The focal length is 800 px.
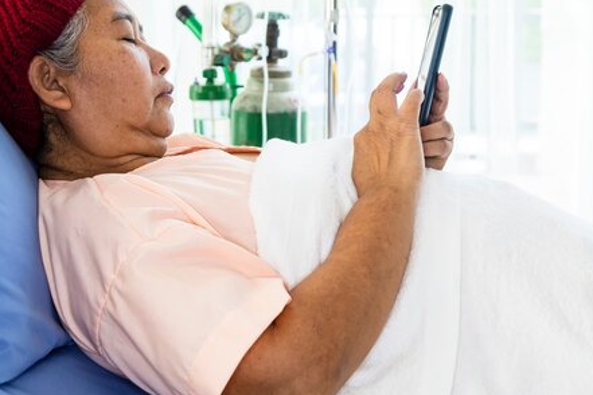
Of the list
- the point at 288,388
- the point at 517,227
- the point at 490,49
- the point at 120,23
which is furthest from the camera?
the point at 490,49

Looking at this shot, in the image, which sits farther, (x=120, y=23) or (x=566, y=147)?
(x=566, y=147)

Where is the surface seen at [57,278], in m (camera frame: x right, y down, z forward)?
(-0.29, 0.10, 0.95)

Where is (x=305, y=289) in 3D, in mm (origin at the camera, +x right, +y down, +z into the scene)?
(10, 100, 867)

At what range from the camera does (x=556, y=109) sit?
2563 mm

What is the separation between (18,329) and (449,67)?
1.98m

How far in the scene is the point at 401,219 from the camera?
0.95 m

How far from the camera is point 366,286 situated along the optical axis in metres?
0.87

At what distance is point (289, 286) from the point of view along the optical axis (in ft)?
3.07

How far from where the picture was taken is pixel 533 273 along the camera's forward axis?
36.0 inches

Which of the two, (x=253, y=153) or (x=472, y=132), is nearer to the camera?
(x=253, y=153)

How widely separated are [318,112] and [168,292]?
194 cm

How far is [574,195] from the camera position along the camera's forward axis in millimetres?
2571

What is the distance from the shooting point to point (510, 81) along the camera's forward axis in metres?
2.55

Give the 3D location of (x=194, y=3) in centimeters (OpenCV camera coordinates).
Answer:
(-34, -65, 265)

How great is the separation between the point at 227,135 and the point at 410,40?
817 millimetres

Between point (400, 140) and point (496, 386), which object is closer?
point (496, 386)

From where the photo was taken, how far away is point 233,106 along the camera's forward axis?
6.46ft

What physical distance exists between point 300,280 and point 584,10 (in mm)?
1911

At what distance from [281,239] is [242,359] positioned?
212 mm

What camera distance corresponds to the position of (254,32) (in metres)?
2.64

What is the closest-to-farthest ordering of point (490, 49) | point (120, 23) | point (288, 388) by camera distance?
point (288, 388)
point (120, 23)
point (490, 49)

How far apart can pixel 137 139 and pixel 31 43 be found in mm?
208
